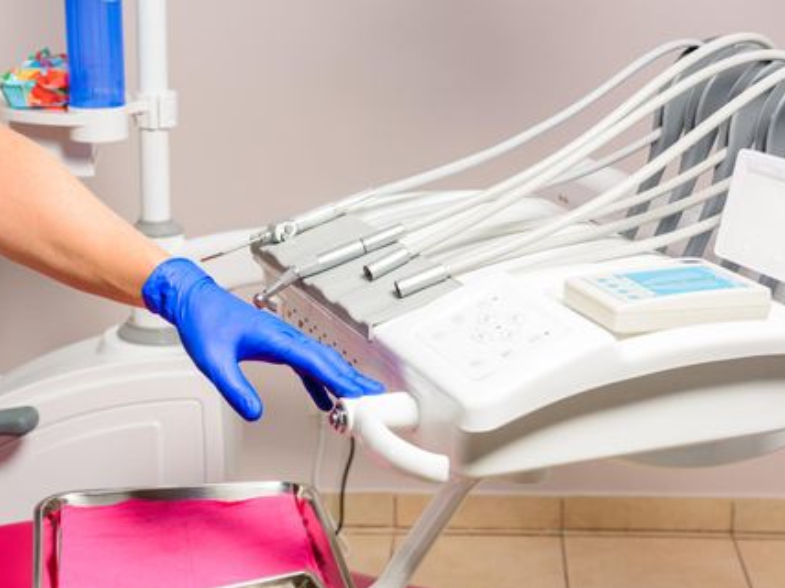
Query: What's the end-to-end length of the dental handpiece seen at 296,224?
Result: ~0.18 m
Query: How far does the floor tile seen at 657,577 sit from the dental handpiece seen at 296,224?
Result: ~1.37 m
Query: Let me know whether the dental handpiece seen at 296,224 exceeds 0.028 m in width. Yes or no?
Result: no
